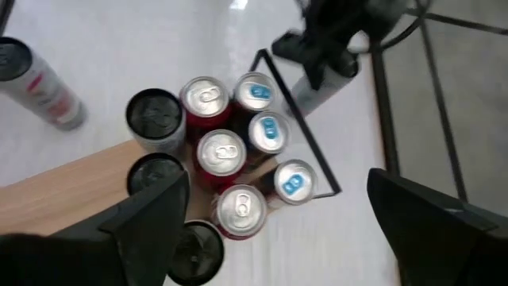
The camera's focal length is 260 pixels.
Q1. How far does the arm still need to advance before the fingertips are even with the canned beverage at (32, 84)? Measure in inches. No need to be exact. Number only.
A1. 8

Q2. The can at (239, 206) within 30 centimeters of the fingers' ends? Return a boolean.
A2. True

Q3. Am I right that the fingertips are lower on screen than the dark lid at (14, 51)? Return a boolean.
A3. True

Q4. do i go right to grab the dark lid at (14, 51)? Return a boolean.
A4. False

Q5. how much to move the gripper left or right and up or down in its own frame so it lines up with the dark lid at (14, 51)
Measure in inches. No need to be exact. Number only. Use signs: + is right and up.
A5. (-11, 2)

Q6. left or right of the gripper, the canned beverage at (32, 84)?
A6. left

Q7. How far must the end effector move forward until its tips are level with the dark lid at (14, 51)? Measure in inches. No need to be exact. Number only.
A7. 8

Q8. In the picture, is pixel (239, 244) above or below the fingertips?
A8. Below

